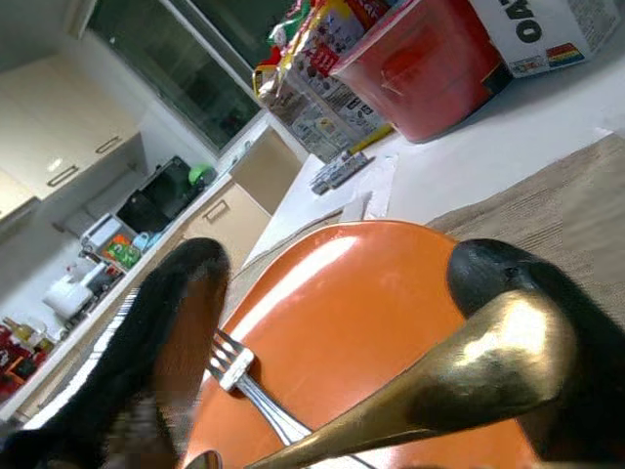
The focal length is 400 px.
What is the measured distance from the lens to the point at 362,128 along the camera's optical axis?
36.5cm

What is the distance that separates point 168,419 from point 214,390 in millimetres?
171

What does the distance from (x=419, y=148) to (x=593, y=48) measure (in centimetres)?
11.2

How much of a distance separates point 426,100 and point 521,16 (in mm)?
71

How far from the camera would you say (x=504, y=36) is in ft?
0.666

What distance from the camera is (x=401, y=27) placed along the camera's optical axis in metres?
0.221

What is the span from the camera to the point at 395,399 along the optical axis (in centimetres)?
6.8

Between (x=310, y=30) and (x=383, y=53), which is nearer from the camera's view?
(x=383, y=53)

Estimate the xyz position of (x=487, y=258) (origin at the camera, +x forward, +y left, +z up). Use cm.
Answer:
(8.3, -3.7, -0.6)

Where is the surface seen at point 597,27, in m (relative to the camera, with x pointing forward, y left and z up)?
(0.175, -0.128, 0.091)

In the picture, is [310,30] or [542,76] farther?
[310,30]

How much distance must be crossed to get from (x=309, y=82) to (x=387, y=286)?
24.2cm

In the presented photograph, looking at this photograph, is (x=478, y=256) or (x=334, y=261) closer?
(x=478, y=256)

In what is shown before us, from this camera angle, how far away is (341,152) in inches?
15.83

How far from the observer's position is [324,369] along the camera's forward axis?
0.567 ft

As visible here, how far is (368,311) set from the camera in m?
0.176

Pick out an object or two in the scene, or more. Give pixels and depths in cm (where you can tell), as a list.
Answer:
- plate [332,284]
- fork [244,376]: 20.5 cm

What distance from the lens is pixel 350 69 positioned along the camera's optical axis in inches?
10.15
